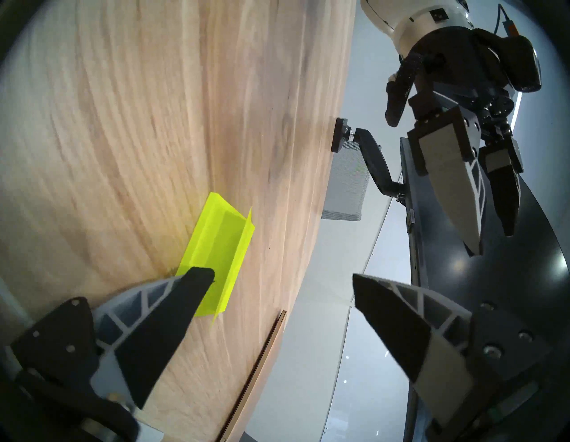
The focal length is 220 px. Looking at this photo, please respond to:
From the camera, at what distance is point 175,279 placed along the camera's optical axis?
86mm

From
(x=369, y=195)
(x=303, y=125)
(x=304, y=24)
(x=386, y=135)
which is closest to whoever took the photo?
(x=304, y=24)

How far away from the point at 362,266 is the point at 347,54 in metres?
2.331

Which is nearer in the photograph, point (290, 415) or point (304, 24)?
point (304, 24)

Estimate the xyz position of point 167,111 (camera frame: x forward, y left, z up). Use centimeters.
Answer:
(8.2, 4.9, 4.5)

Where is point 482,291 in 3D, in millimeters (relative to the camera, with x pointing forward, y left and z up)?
(275, -293, -105)

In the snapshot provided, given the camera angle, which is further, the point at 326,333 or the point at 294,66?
the point at 326,333

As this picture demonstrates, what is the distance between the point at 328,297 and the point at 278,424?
1.528m

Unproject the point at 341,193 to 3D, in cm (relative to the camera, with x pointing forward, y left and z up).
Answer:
(121.2, -31.8, 15.6)

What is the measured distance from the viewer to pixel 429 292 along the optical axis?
3.00 inches

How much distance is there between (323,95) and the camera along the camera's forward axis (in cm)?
34.7

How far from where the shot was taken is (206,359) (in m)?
0.178

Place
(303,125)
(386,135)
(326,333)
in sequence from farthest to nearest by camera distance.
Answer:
(326,333)
(386,135)
(303,125)

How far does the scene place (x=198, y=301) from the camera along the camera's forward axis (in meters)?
0.094

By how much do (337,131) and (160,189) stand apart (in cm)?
60.8

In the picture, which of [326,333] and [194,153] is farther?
[326,333]

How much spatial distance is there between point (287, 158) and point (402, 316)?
0.212 metres

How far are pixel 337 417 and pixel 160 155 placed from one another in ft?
8.934

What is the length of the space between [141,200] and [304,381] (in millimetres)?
2594

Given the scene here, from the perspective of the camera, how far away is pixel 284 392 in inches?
77.18

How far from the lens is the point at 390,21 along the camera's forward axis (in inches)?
6.98

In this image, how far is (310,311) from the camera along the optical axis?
104.19 inches

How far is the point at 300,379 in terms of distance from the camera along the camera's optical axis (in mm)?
2083
